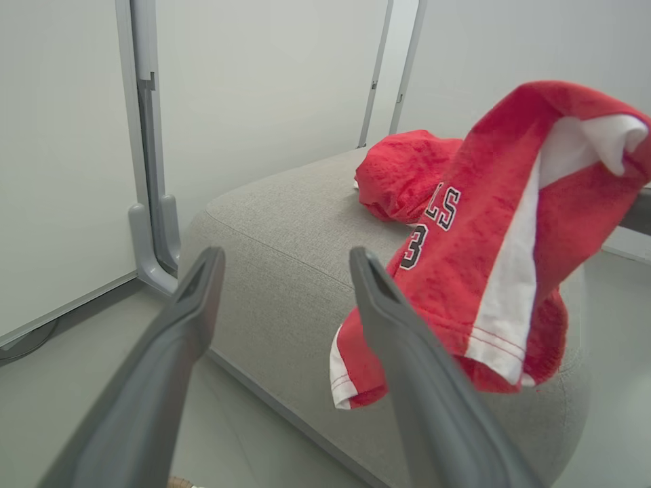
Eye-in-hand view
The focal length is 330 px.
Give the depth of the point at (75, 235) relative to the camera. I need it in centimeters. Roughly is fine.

59

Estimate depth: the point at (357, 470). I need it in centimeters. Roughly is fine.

46

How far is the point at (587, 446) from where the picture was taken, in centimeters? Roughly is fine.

62

